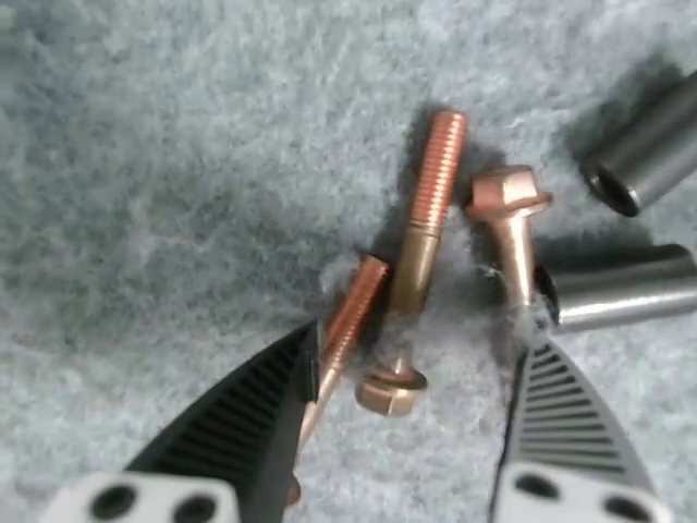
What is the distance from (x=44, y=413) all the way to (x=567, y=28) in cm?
16.4

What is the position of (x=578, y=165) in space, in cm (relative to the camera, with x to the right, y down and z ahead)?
(5.5, -2.3, 11.8)

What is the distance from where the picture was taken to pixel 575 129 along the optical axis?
116 millimetres

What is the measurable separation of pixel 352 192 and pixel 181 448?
0.067 m

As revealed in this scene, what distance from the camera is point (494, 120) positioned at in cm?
11.5

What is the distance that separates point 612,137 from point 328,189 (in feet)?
0.223

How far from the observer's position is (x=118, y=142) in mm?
119

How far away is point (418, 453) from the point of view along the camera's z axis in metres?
0.136

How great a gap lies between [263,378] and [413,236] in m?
0.048

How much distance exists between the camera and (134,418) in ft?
0.440

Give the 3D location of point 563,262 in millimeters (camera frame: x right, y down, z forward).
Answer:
(53, 0, 121)

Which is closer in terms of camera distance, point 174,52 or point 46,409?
point 174,52

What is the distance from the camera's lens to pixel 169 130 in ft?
0.386

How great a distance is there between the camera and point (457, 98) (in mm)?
115

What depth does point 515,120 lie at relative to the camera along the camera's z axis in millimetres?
115

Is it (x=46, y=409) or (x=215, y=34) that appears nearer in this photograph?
(x=215, y=34)

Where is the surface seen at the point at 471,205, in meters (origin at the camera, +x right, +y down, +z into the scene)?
(0.029, -0.013, 0.116)

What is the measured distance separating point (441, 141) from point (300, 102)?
0.112 ft

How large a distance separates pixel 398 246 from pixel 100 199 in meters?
0.074

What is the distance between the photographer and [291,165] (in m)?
0.119
